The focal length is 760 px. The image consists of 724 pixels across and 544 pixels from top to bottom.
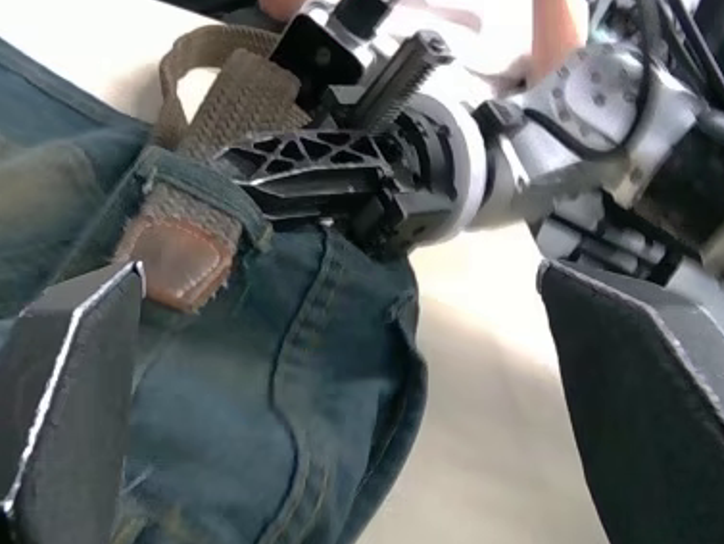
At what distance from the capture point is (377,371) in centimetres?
29.4

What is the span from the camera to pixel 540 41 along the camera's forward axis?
1.040 metres

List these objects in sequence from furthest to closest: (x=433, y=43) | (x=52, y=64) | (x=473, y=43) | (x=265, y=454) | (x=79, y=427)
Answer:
(x=473, y=43), (x=52, y=64), (x=433, y=43), (x=265, y=454), (x=79, y=427)

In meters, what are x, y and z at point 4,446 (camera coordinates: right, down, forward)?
(-0.029, 0.014, 0.059)

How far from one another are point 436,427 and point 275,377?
74 mm

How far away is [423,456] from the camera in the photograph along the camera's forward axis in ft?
0.945

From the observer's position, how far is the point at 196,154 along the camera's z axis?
33.2 cm

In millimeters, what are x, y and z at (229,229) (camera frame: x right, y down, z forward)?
(-44, -14, 250)

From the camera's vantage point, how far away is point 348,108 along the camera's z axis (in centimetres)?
32.3

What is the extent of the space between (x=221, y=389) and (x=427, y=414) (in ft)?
0.310

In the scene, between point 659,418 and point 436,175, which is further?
point 436,175

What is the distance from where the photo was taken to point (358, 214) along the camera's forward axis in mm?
306

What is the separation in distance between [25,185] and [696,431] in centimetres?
29.6

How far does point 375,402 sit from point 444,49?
142 millimetres

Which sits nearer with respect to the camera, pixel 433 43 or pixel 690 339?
pixel 690 339

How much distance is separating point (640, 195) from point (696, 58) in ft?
0.209

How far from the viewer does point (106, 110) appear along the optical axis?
397 mm

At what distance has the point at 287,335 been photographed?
0.931 ft

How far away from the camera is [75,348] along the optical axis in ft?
0.231

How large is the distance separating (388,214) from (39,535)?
0.806 ft

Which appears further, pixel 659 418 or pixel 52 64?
pixel 52 64

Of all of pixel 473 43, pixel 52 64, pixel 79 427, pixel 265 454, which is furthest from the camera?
pixel 473 43

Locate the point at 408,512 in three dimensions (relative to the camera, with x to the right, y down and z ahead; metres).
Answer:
(0.015, 0.081, 0.262)
